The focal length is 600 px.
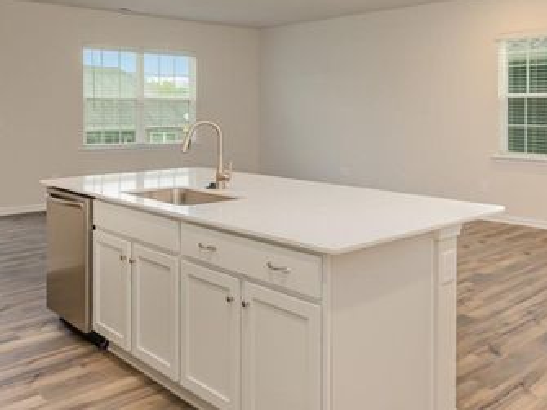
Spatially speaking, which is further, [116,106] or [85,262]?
[116,106]

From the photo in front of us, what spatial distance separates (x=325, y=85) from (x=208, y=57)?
6.30ft

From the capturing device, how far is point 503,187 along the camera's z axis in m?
6.58

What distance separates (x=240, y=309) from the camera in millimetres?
2424

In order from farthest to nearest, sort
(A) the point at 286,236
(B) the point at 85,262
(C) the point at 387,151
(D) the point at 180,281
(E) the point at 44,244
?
(C) the point at 387,151 > (E) the point at 44,244 > (B) the point at 85,262 > (D) the point at 180,281 > (A) the point at 286,236

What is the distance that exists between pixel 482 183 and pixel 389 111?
1617 millimetres

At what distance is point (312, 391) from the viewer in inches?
84.6

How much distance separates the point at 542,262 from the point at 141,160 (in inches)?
225

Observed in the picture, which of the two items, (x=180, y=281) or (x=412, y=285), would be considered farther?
(x=180, y=281)

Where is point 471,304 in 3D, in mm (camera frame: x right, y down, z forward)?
(1349, 648, 4081)

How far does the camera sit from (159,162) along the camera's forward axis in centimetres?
894

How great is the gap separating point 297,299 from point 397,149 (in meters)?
5.82

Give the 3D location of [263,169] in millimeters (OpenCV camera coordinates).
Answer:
(-114, -647, 9969)

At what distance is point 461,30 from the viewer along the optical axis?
264 inches

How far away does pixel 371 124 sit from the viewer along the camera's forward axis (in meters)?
7.97

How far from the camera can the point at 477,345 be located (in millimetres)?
3408

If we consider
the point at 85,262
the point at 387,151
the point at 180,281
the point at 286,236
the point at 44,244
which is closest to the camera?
the point at 286,236

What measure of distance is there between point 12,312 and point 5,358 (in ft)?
2.55

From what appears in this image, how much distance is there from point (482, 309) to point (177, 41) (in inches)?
251

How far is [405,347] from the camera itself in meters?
2.34

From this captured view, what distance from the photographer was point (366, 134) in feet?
26.5

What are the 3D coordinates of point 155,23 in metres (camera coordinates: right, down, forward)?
(-1.65, -2.64, 8.56)

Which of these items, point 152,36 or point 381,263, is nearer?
point 381,263
